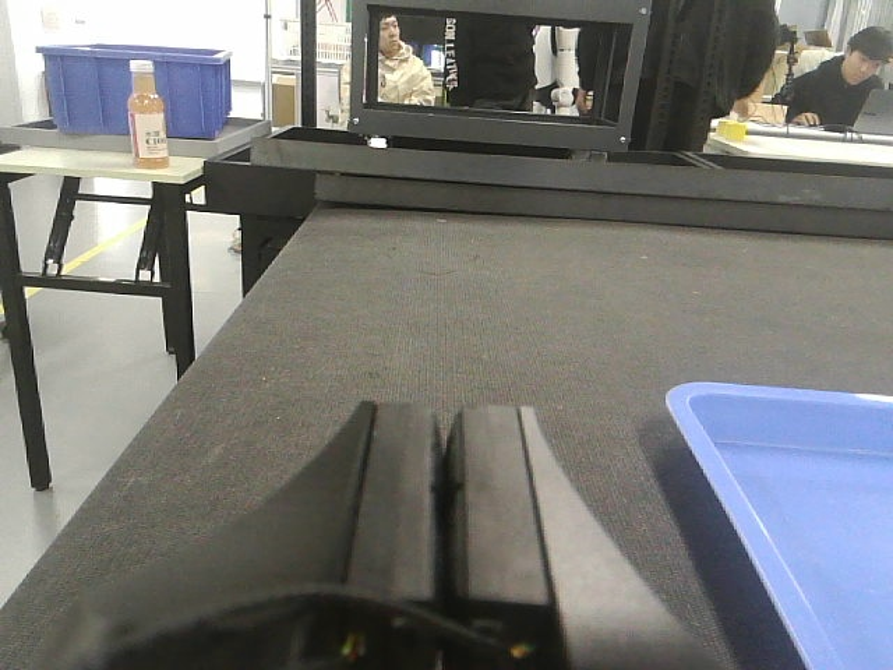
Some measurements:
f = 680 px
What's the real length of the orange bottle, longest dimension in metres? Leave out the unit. 0.19
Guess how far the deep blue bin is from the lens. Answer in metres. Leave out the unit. 1.31
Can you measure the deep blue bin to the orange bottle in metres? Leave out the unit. 0.14
